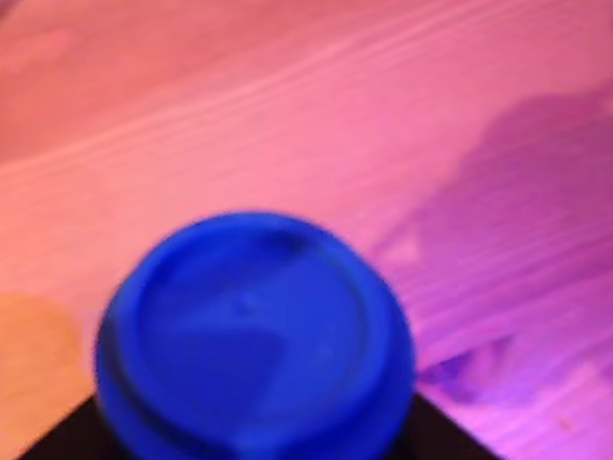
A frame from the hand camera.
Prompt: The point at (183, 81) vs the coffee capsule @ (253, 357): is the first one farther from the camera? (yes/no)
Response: Yes

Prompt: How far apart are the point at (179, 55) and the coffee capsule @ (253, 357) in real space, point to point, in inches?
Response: 7.1 in

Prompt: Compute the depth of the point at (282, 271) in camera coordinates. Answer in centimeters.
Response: 9.2 cm

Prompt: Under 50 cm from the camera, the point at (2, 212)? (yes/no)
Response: Yes

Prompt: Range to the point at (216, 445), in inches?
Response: 3.1 in

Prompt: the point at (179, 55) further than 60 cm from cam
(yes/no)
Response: No

